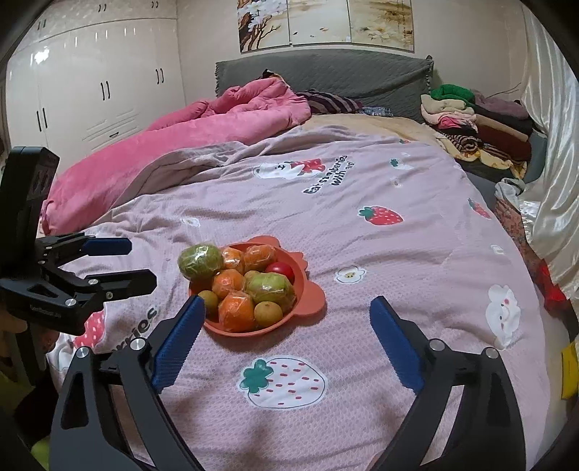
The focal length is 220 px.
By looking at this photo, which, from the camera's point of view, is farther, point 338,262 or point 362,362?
point 338,262

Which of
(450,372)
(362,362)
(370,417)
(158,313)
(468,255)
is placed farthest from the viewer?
(468,255)

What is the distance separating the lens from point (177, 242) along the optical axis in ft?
1.09

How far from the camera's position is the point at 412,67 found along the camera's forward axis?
1220 millimetres

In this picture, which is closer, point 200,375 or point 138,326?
point 200,375

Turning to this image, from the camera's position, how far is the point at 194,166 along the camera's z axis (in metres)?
0.51

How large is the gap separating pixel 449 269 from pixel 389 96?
1.85m

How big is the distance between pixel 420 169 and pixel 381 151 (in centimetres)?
14.8

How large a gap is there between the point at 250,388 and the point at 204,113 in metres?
1.79

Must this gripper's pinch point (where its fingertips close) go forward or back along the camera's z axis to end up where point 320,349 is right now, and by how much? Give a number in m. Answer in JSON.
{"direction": "forward", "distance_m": 0.058}

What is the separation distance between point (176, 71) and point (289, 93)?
6.131 ft

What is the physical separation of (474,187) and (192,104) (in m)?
1.79

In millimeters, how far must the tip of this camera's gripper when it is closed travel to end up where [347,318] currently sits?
107

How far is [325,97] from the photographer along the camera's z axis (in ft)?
4.68

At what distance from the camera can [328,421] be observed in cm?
13.3

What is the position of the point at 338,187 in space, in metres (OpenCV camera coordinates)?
(0.103, -0.103, 0.434)

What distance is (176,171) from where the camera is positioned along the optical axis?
487 millimetres

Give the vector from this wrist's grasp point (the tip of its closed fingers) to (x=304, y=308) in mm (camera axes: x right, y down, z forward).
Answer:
(15, 31, 77)

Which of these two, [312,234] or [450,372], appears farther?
[312,234]

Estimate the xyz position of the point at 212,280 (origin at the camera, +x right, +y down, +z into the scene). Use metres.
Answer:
(-0.083, 0.047, 0.236)

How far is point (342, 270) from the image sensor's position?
261mm

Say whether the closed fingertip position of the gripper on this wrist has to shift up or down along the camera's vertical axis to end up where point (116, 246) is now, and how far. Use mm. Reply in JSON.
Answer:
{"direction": "up", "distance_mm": 28}

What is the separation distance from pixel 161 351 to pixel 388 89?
2.07 m

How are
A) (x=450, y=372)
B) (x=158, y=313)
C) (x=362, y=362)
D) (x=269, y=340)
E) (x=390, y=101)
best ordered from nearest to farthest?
(x=450, y=372)
(x=362, y=362)
(x=269, y=340)
(x=158, y=313)
(x=390, y=101)

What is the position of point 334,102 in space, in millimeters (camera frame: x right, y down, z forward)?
(355, -1014, 1403)

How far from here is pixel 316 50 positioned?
1.46 metres

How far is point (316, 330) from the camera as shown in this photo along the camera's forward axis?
201 millimetres
